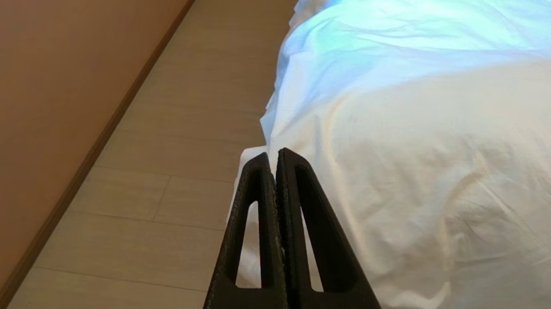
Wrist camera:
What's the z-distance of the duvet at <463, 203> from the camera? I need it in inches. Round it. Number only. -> 22
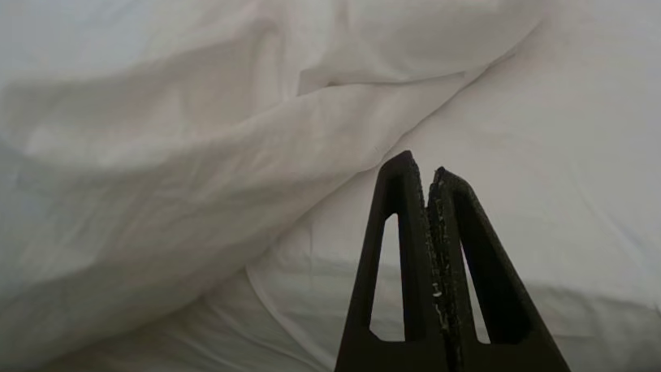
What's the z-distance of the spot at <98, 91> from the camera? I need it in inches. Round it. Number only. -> 15
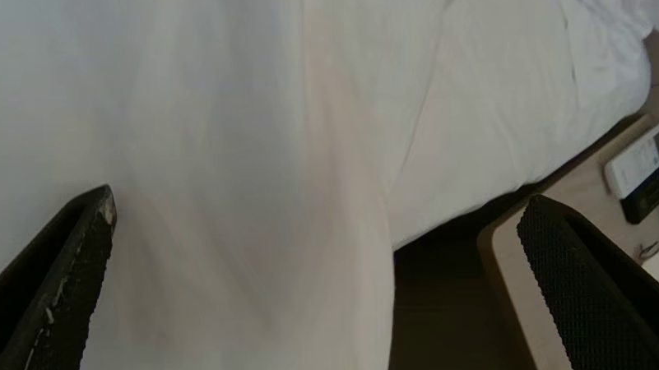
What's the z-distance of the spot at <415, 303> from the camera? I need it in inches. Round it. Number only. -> 32
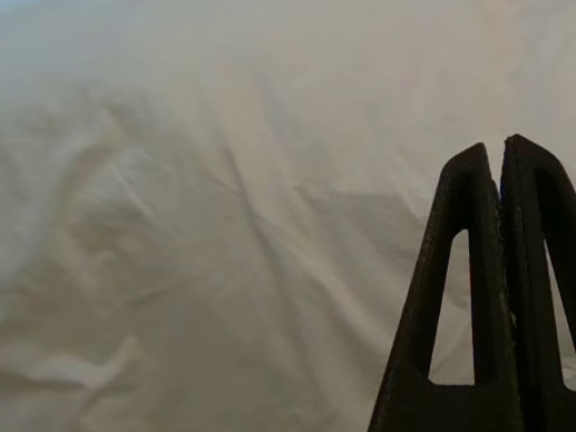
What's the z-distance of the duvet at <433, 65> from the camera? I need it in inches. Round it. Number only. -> 21
